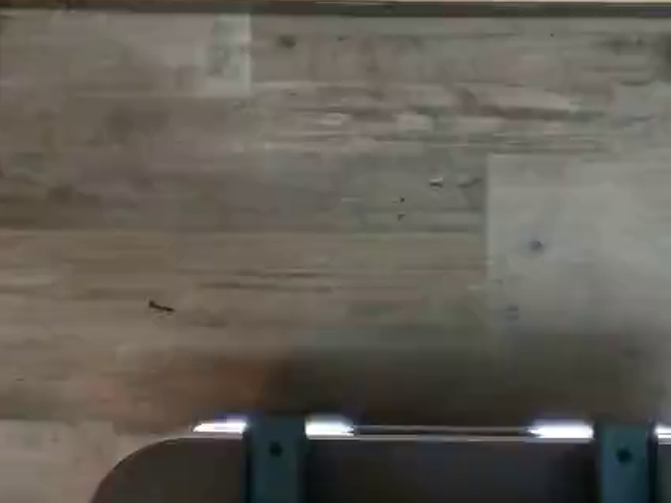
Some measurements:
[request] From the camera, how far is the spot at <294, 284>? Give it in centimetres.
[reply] 100
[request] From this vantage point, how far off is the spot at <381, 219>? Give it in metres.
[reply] 0.99
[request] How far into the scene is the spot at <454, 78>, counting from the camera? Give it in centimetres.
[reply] 100
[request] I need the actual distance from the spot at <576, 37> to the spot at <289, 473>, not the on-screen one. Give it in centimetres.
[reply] 58
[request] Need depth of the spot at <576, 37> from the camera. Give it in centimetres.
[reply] 99
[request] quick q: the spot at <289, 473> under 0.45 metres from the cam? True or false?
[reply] false
